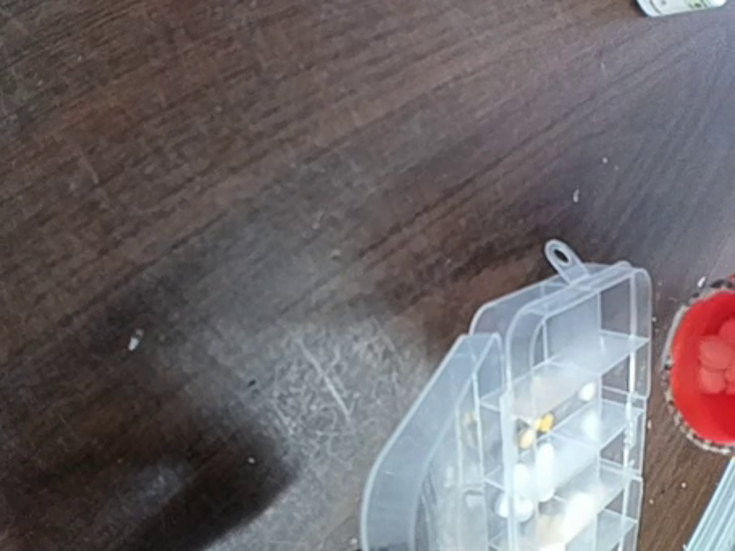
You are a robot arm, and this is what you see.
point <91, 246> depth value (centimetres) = 8.2
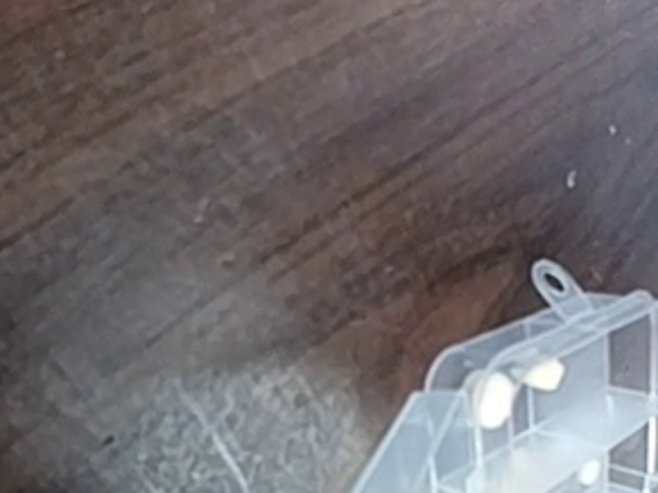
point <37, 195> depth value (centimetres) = 9.1
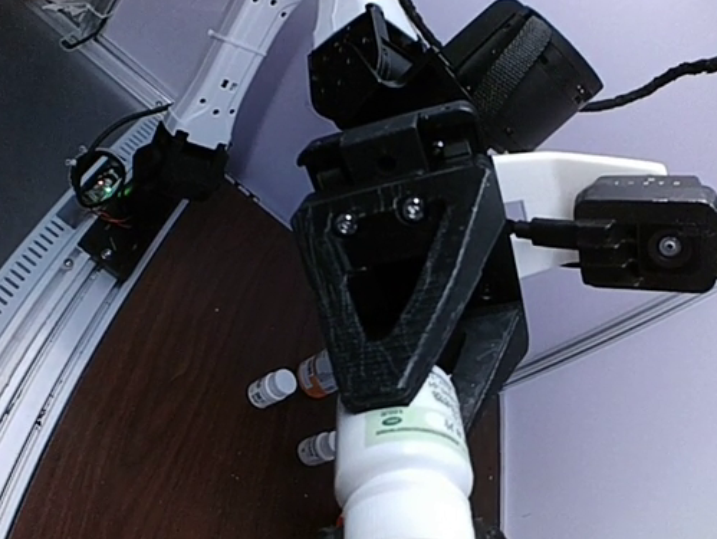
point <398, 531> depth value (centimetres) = 7.4
